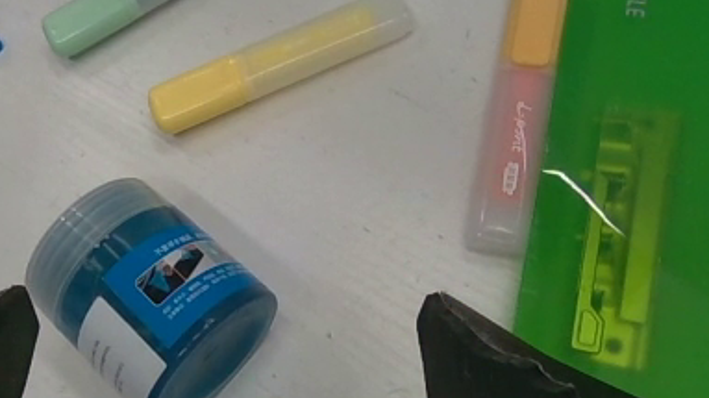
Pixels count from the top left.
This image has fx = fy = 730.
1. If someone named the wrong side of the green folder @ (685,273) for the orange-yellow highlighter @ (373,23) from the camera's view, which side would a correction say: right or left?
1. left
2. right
1.
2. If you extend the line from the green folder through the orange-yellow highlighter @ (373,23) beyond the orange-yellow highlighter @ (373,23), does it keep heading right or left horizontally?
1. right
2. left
2.
